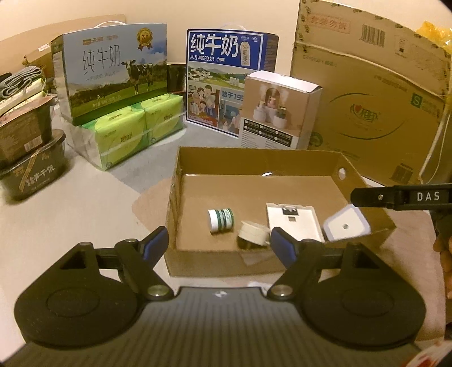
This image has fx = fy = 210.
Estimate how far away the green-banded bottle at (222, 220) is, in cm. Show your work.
Actual size ≈ 3.5 cm
Edges: (209, 222), (234, 219)
Apparent size = sqrt((234 - 209)^2 + (222 - 219)^2) = 25 px
Depth = focal length * actual size / apparent size = 210 * 3.5 / 25 = 29.4 cm
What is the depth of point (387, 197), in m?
0.133
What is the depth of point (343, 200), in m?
0.372
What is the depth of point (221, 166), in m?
0.395
